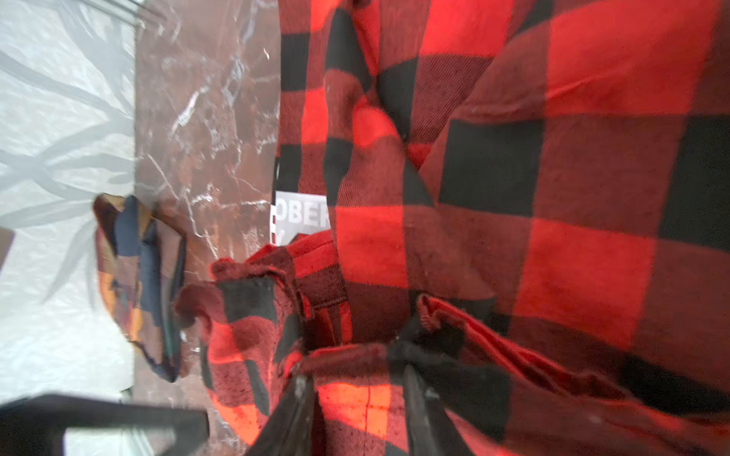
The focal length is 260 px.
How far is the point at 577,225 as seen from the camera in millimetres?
102

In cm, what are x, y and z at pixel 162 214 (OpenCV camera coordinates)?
(-30.8, -1.9, 38.3)

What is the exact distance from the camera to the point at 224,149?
0.913 feet

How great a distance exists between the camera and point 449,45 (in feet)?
0.438

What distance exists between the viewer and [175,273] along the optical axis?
13.09 inches

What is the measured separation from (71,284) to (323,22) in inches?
25.42

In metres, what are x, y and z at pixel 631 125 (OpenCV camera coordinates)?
(0.094, -0.034, 0.096)

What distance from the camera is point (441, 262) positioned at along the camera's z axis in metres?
0.110

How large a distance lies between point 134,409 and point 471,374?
0.503 feet

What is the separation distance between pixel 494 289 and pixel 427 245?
32mm

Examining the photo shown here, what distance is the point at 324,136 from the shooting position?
17.9 centimetres

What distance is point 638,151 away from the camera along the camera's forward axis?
0.312 feet

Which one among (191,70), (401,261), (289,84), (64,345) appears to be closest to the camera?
(401,261)

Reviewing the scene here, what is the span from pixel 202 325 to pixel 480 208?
17.3 centimetres

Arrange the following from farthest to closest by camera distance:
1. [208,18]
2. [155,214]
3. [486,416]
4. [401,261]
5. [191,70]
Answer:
[155,214] > [191,70] > [208,18] > [401,261] > [486,416]

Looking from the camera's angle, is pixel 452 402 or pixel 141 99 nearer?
pixel 452 402

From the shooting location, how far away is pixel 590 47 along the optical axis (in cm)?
9.5

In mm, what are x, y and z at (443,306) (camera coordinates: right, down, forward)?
(31, 30, 106)

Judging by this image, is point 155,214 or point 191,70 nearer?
point 191,70

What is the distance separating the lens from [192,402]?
33.7 centimetres

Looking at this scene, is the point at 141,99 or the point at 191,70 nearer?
the point at 191,70

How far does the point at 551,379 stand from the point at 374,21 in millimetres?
189

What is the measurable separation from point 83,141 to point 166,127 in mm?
250
